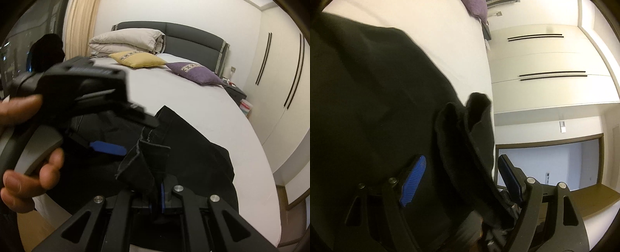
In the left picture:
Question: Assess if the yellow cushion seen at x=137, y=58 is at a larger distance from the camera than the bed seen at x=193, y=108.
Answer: yes

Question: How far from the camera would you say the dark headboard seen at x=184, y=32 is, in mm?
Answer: Estimated at 1311 mm.

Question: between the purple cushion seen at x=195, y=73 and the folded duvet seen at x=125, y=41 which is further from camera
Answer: That would be the folded duvet.

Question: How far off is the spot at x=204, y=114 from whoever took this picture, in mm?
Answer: Somewhere near 433 mm.

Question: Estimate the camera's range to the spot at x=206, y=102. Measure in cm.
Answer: The spot at x=206, y=102 sits about 53.5 cm away.

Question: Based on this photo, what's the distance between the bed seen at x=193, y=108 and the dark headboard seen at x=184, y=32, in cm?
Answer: Around 171.0 cm, point to point.

